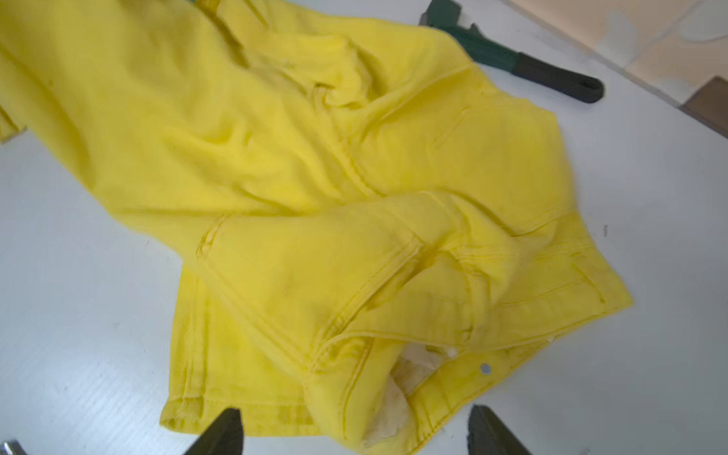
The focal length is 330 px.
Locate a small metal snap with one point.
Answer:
(486, 368)

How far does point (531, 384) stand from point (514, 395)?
0.018 m

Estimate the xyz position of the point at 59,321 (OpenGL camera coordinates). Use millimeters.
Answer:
(-243, -71, -254)

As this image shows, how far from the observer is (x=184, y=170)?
0.952 feet

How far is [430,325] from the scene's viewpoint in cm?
22.4

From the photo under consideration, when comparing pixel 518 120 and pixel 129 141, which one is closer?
pixel 129 141

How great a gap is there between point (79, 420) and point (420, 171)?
1.087 feet

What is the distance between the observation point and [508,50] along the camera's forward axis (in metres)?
0.382

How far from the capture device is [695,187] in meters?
0.369

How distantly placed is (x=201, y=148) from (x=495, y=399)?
32.9 cm

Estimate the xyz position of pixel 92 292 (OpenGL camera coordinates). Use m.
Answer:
(-0.224, -0.051, -0.263)

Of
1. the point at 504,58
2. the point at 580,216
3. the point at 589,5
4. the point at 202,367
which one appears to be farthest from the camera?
the point at 589,5

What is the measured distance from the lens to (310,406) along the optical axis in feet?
0.679

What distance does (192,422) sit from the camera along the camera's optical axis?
0.239 m

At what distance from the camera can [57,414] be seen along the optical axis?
232 millimetres

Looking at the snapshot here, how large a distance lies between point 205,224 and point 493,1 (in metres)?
0.432

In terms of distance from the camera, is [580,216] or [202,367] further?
[580,216]

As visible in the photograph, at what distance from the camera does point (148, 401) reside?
0.792ft
